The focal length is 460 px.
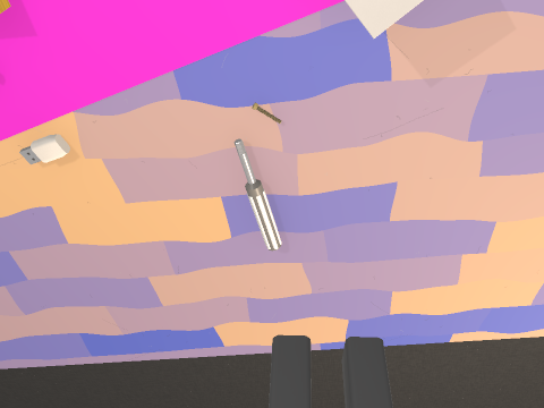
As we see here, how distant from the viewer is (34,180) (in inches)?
14.74

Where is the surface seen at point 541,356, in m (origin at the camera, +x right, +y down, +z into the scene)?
(1.238, 0.701, 2.057)

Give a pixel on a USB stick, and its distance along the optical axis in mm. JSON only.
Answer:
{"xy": [45, 150], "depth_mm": 343}

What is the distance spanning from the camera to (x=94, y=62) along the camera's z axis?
30.8 centimetres

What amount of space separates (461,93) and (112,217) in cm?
29.0

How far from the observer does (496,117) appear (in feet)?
1.059

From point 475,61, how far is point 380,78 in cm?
6.3

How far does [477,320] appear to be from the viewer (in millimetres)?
479

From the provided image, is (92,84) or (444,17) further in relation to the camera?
(92,84)

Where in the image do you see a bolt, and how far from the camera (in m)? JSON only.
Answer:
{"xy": [265, 112], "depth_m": 0.324}

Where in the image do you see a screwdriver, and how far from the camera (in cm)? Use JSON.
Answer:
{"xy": [258, 202], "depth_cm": 36.3}

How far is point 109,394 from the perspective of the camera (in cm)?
234.3

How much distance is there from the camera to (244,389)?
228.9 cm

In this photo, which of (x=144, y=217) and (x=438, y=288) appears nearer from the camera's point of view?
(x=144, y=217)

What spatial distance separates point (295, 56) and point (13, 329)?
41.9cm

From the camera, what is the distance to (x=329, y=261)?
0.425m

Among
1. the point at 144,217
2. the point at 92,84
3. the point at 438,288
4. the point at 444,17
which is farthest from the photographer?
the point at 438,288

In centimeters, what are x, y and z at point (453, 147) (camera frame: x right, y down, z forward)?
(13.7, -4.2, 34.1)

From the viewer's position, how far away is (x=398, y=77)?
0.306m

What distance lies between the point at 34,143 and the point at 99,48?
0.298 ft
